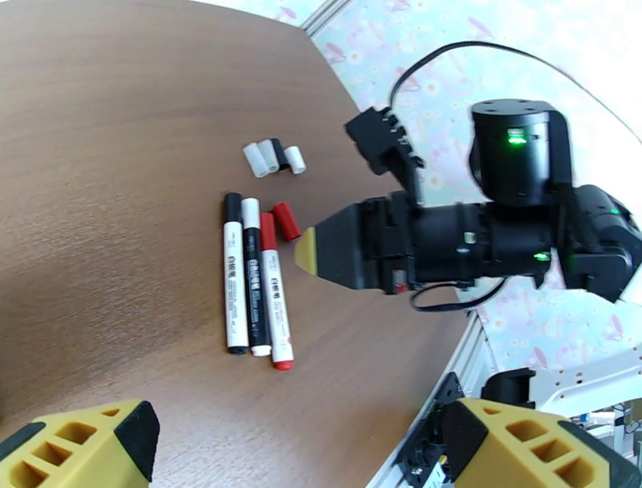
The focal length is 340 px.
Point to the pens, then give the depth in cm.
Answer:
[255,277], 28.4 cm

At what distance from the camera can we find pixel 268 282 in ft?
0.96

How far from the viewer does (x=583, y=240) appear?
16.0 cm

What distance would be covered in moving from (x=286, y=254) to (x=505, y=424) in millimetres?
286

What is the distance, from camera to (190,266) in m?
0.26

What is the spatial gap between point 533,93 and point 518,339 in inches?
19.45

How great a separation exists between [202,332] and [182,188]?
5.02 inches

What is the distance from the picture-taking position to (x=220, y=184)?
31.4 centimetres

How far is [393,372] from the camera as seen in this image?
37.7 cm

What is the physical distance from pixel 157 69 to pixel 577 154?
674 millimetres

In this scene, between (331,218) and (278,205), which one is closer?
(331,218)

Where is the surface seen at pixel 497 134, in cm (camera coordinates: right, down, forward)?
(11.3, -7.1, 16.4)

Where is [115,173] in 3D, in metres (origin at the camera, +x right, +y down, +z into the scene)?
(-0.157, -0.068, 0.242)

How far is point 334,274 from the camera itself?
0.24 m

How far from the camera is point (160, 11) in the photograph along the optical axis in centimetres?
34.7

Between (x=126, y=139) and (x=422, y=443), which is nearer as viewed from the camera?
(x=126, y=139)

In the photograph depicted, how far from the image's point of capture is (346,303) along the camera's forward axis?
0.37 metres

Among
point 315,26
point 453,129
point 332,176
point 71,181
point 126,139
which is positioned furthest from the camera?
point 315,26
